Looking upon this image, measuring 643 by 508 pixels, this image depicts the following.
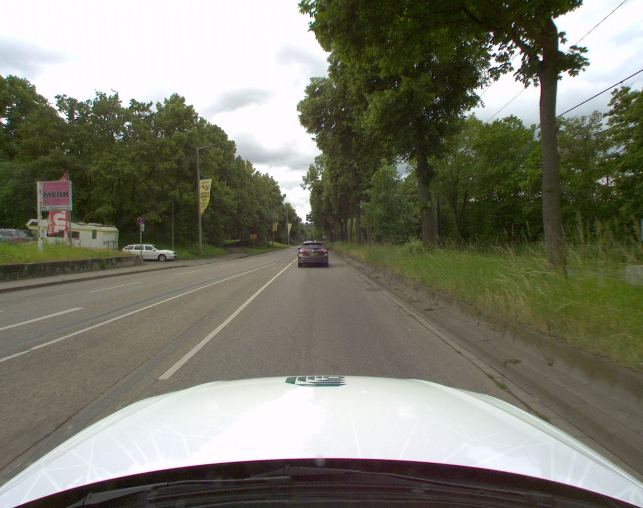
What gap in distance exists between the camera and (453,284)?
22.8 feet

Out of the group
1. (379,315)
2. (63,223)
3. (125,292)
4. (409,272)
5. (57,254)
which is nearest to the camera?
(379,315)

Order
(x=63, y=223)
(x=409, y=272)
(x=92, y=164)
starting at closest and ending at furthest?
(x=409, y=272)
(x=63, y=223)
(x=92, y=164)

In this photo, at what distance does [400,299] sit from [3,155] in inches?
1795

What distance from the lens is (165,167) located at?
34.1 meters

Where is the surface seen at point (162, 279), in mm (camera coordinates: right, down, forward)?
(-6690, 1058, 15015)

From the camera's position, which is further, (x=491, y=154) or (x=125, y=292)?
(x=491, y=154)

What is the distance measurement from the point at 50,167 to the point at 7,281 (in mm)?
21677

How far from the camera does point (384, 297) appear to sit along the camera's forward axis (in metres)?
9.75

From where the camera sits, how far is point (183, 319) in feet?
23.3

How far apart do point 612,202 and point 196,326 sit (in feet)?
86.5

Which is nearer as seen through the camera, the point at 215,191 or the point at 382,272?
the point at 382,272

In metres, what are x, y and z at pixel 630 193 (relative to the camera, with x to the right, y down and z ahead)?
(17.38, -3.38, 20.88)

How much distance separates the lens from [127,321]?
7041 millimetres

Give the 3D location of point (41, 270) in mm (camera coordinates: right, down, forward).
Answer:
(-12529, 728, 15821)

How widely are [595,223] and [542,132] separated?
23.6m

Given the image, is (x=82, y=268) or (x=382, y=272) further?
(x=82, y=268)

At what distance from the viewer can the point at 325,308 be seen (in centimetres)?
823

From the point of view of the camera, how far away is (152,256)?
99.6ft

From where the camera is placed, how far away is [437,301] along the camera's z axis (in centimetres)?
761

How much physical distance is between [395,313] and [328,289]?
4.13m

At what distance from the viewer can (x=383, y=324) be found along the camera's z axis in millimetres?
6622

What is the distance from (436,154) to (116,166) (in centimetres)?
2950
